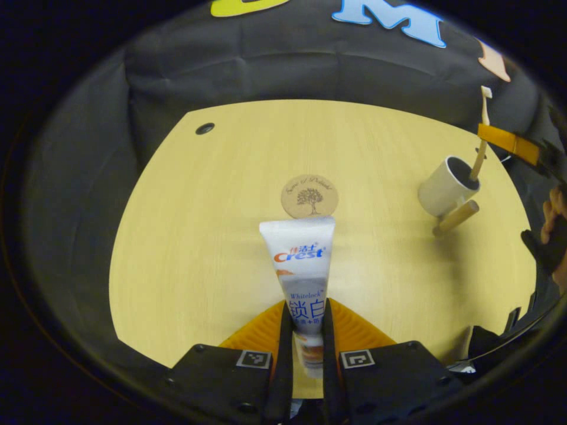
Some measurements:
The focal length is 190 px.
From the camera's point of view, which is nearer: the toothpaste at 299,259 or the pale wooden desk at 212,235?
the toothpaste

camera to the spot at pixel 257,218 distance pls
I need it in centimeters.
roughly 31.1 centimeters

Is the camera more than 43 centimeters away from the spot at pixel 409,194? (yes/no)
no

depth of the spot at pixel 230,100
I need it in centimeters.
roughly 72.7 centimeters

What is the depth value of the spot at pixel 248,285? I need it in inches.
roughly 10.0 inches

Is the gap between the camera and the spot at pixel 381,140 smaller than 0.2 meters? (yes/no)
no

